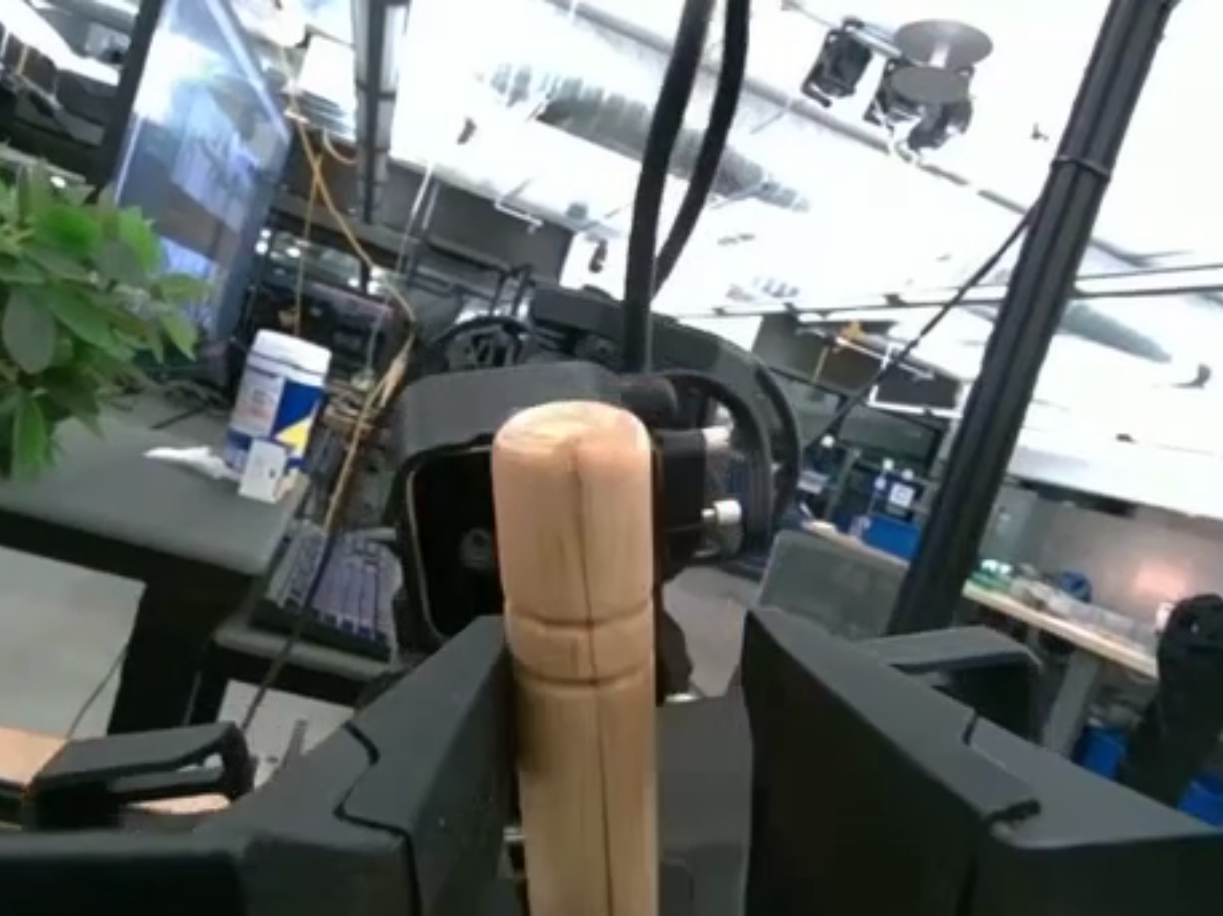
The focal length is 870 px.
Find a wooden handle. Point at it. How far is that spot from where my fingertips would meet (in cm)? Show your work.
Where the fingertips would meet: at (622, 642), depth ≈ 11.0 cm
Wooden handle: at (574, 499), depth ≈ 8.6 cm
Forward = object depth − fingertip depth = 8.6 − 11.0 = -2.4 cm
Right of the fingertips ≈ -0.7 cm
Down from the fingertips ≈ -1.8 cm
Distance = √(forward² + right² + down²) = √((-2.4)² + (-0.7)² + (-1.8)²) = 3.1 cm
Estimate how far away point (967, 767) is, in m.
0.065
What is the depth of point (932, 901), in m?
0.064
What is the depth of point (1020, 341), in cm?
63.5
